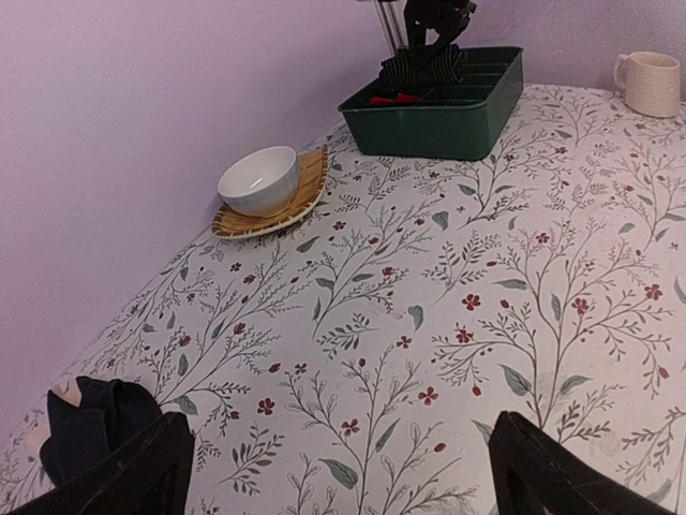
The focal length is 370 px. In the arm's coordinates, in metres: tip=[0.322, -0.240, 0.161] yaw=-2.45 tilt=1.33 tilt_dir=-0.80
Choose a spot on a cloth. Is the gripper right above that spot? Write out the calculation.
Cloth: pixel (115, 410)
Spot straight below the gripper: (416, 512)
Offset right in the image ≈ -0.301 m
Offset up in the image ≈ 0.093 m
Image right, in the arm's axes = (cos(yaw), sin(yaw)) = (cos(-2.45), sin(-2.45)) = (-0.770, -0.638)
Image up, in the arm's axes = (-sin(yaw), cos(yaw)) = (0.638, -0.770)
Move = offset right * image right + offset up * image up = -0.301 * (-0.770, -0.638) + 0.093 * (0.638, -0.770) = (0.291, 0.120) m
Goal = tip + move = (0.322, -0.240) + (0.291, 0.120) = (0.613, -0.120) m
Distance to move = sqrt(0.291^2 + 0.120^2) = 0.315 m
Lined up (within 0.02 m)? 0.315 >= 0.02, so no
